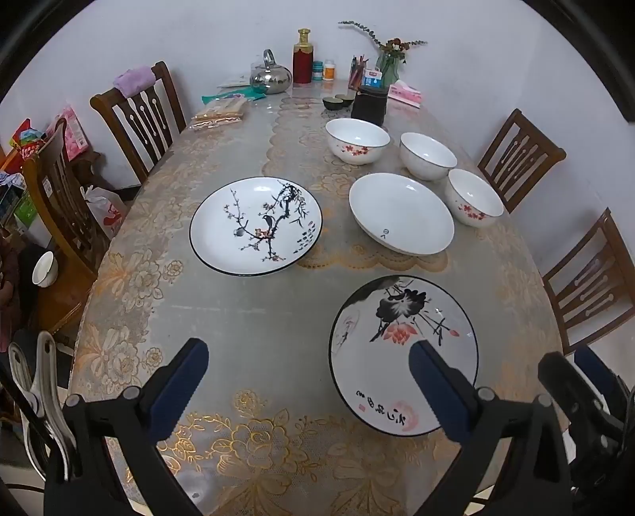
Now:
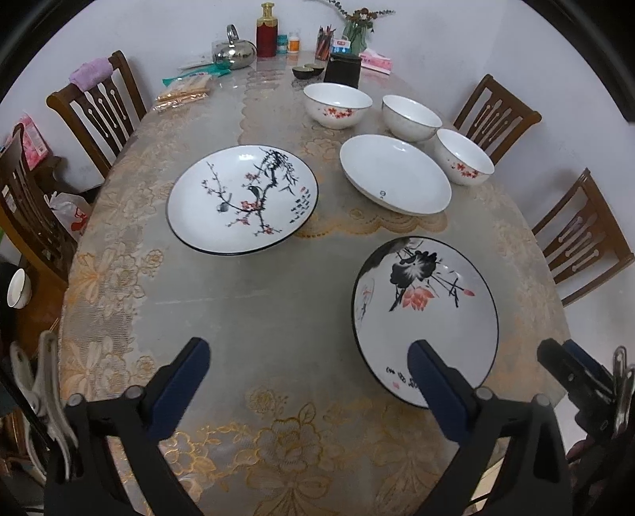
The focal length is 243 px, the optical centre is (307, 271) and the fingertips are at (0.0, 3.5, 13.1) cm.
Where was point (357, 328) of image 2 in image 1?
[332, 353]
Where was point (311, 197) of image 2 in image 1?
[315, 231]
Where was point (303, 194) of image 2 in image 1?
[309, 228]
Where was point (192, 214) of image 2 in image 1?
[211, 235]
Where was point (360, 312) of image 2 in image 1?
[340, 339]
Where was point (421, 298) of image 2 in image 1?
[404, 333]
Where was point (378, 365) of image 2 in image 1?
[349, 388]
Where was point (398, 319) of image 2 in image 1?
[377, 349]
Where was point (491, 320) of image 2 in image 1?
[471, 362]
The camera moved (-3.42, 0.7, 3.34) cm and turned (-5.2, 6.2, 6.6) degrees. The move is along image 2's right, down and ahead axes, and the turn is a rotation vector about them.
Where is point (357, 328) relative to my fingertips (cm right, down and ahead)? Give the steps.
Match in image 1: (332, 353)
Lens distortion: small
With the camera's turn undone = (332, 353) rotated by (5.2, -6.2, -6.6) degrees = (313, 327)
Parallax in x = 313 - 357 = -44 px
Pixels from centre = 313 - 307 = 6 px
Depth = (focal length * move right - pixels from centre * move ahead) / parallax = (243 * (-3.42) - 6 * 3.34) / (-44) = (-831.06 - 20.04) / (-44) = -851.1 / (-44) = 19.3 cm
Right of the camera: about 4.1 cm
Down from the camera: about 4.7 cm
Offset = (right, down, depth) - fingertips = (4.1, 4.7, 19.3) - (0.0, 3.5, 13.1) = (4.1, 1.2, 6.2) cm
Would closing now pinch that exact spot? no
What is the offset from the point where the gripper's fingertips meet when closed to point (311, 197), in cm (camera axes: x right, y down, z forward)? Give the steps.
Match in image 1: (315, 231)
Lens distortion: small
With the camera's turn undone = (315, 231) rotated by (5.2, -6.2, -6.6) degrees = (283, 209)
Parallax in x = 283 - 311 = -28 px
Pixels from centre = 283 - 307 = -24 px
Depth = (focal length * move right - pixels from centre * move ahead) / parallax = (243 * (-3.42) - (-24) * 3.34) / (-28) = (-831.06 - (-80.16)) / (-28) = -750.9 / (-28) = 26.8 cm
Right of the camera: about 0.5 cm
Down from the camera: about -8.4 cm
Offset = (right, down, depth) - fingertips = (0.5, -8.4, 26.8) - (0.0, 3.5, 13.1) = (0.5, -11.9, 13.7) cm
Would closing now pinch that exact spot? no
